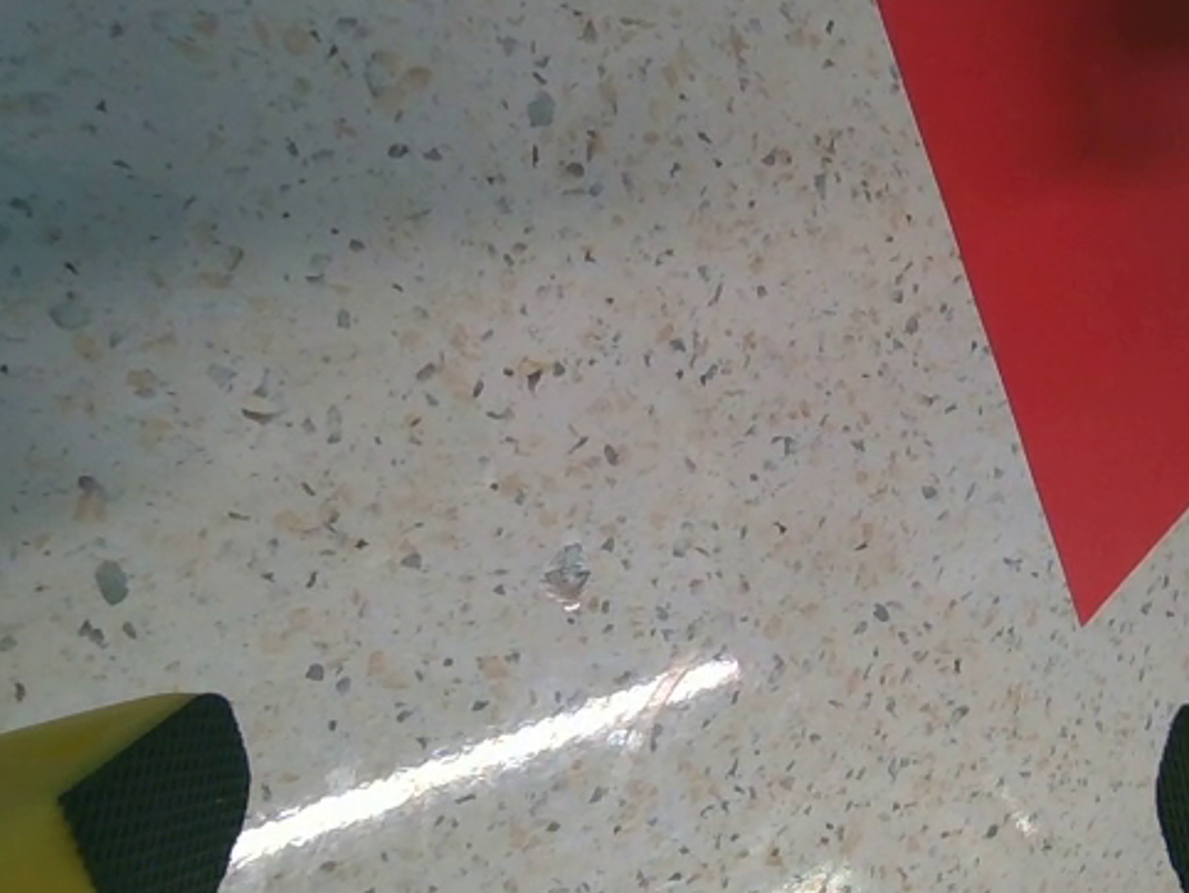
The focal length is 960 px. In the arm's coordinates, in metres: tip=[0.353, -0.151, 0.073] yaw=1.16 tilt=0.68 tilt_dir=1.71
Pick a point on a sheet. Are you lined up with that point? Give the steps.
Sheet: pixel (1131, 173)
Going straight down, the gripper lands at: (464, 575)
Offset right in the image ≈ 0.162 m
Offset up in the image ≈ 0.067 m
Image right, in the arm's axes = (cos(yaw), sin(yaw)) = (cos(1.16), sin(1.16)) = (0.399, 0.917)
Image up, in the arm's axes = (-sin(yaw), cos(yaw)) = (-0.917, 0.399)
Move = offset right × image right + offset up × image up = 0.162 × (0.399, 0.917) + 0.067 × (-0.917, 0.399) = (0.003, 0.175) m
Goal = tip + move = (0.353, -0.151) + (0.003, 0.175) = (0.356, 0.024) m
Distance to move = √(0.003² + 0.175²) = 0.175 m
Lined up (within 0.02 m)? 0.175 ≥ 0.02, so no
